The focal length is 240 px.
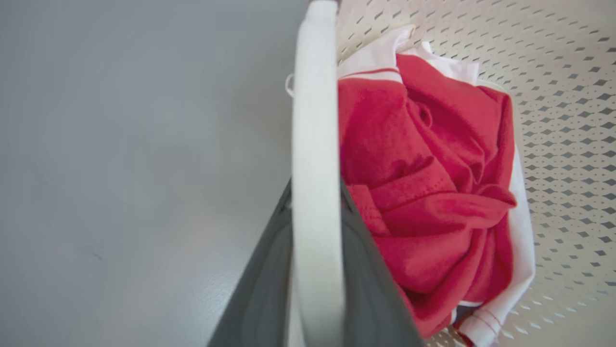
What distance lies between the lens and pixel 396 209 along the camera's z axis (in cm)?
12.5

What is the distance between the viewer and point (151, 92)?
0.177 metres

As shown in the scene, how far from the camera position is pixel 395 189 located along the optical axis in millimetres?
123

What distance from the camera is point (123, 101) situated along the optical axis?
17.4cm
